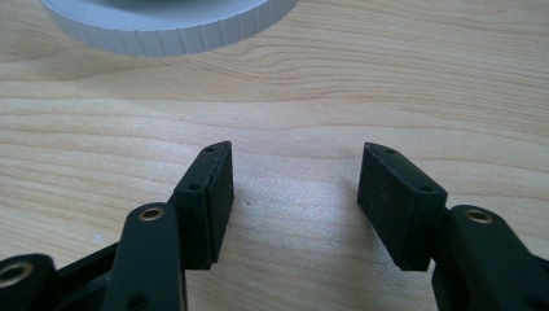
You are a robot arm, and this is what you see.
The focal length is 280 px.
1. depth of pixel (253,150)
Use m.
0.119 m
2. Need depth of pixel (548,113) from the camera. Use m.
0.129 m
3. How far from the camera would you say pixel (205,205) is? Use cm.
6.8 cm
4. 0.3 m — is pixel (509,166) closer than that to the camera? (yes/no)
Yes
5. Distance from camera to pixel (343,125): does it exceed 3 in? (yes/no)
Yes
